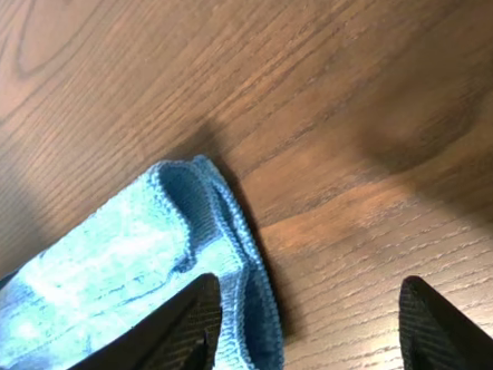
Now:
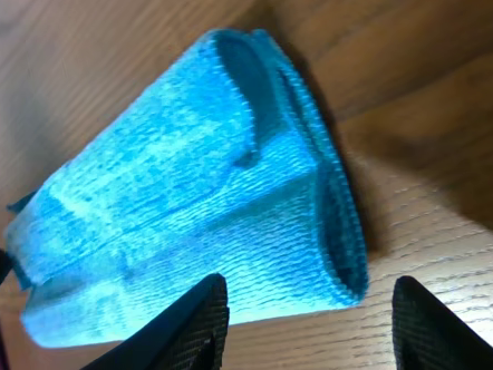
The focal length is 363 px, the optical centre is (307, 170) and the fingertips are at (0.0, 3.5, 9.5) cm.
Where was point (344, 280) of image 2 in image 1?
[258, 365]
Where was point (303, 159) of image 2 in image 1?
[234, 260]
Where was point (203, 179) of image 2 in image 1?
[155, 275]
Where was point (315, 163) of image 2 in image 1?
[242, 263]
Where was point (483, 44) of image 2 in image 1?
[355, 177]
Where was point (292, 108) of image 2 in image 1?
[224, 219]
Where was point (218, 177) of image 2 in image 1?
[166, 274]
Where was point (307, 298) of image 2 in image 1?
out of view
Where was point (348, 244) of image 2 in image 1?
[268, 331]
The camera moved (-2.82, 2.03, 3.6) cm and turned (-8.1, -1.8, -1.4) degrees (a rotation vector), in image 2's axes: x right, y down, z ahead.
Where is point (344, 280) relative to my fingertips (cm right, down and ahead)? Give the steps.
Same point in image 1: (258, 365)
Lens distortion: small
Corrected for the turn = (258, 365) rotated by (8.1, 1.8, 1.4) degrees = (268, 302)
Shift in x = 268 - 344 = -76 px
Pixels from centre = 268 - 307 = -39 px
Depth = (focal length · move right - pixels from centre · move ahead) / shift = (363 · (-2.82) - (-39) · 3.6) / (-76) = (-1023.66 - (-140.4)) / (-76) = -883.26 / (-76) = 11.6 cm
Right of the camera = (x - centre x) · depth / focal length = (344 - 307) · 11.6 / 363 = 1.2 cm
Down from the camera = (y - centre y) · depth / focal length = (280 - 170) · 11.6 / 363 = 3.5 cm
Offset = (right, down, depth) - fingertips = (1.2, 3.5, 11.6) - (0.0, 3.5, 9.5) = (1.2, 0.0, 2.1) cm
Would closing now pinch that exact spot? no
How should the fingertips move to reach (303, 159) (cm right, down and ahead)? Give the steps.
Same point in image 1: (234, 260)
Lens distortion: small
Corrected for the turn = (234, 260) rotated by (8.1, 1.8, 1.4) degrees = (246, 205)
Shift in x = 246 - 303 = -57 px
Pixels from centre = 246 - 307 = -61 px
Depth = (focal length · move right - pixels from centre · move ahead) / shift = (363 · (-2.82) - (-61) · 3.6) / (-57) = (-1023.66 - (-219.6)) / (-57) = -804.06 / (-57) = 14.1 cm
Right of the camera = (x - centre x) · depth / focal length = (303 - 307) · 14.1 / 363 = -0.2 cm
Down from the camera = (y - centre y) · depth / focal length = (159 - 170) · 14.1 / 363 = -0.4 cm
Offset = (right, down, depth) - fingertips = (-0.2, -0.4, 14.1) - (0.0, 3.5, 9.5) = (-0.2, -3.9, 4.6) cm
Would closing now pinch that exact spot? no
